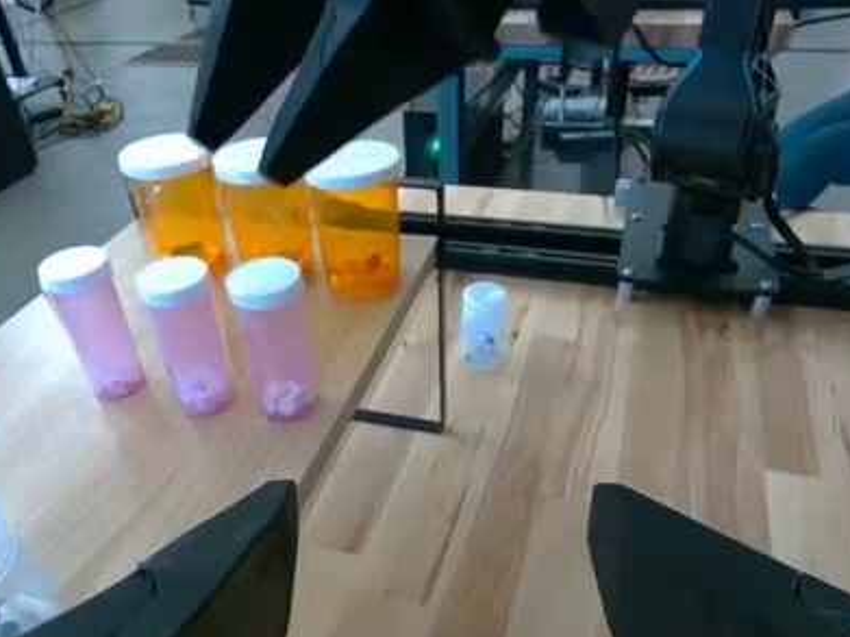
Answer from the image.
A person stands across from the camera looking straight at it. To that person, is the pink bottle @ (72, 272) on the left or right side of the white cap @ (261, 281)?
Right
To swap the white cap @ (261, 281) and the pink bottle @ (72, 272), which way should someone at the camera slide the white cap @ (261, 281), left or right?
Left
